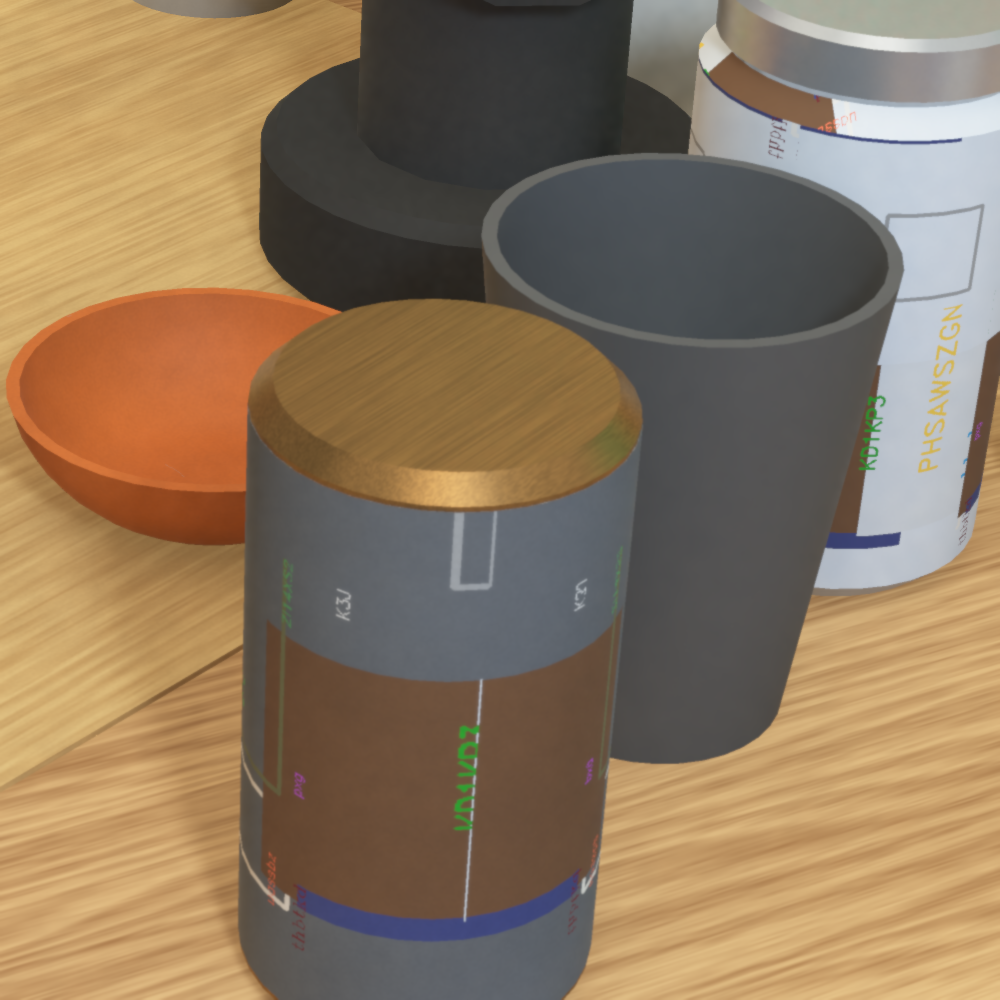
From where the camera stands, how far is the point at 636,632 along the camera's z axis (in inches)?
23.49

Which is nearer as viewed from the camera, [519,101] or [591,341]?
[591,341]

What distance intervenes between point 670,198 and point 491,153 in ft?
0.449

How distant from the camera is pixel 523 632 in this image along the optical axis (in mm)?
492

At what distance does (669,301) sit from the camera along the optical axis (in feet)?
2.076

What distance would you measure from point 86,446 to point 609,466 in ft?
0.769

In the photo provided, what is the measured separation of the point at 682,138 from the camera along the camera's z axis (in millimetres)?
791

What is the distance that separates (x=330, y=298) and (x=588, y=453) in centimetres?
28.5

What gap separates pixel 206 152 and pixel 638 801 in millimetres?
308

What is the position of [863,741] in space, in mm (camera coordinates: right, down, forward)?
(76, 51, 629)

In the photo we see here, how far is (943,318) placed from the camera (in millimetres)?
636

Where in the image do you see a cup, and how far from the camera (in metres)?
(710, 406), 0.561 metres

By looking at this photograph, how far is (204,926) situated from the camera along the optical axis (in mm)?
566

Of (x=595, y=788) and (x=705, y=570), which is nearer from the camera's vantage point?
(x=595, y=788)

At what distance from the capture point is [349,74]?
32.00 inches

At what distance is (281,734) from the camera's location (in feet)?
1.682

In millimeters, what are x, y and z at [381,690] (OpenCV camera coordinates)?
(-20, 31, 495)
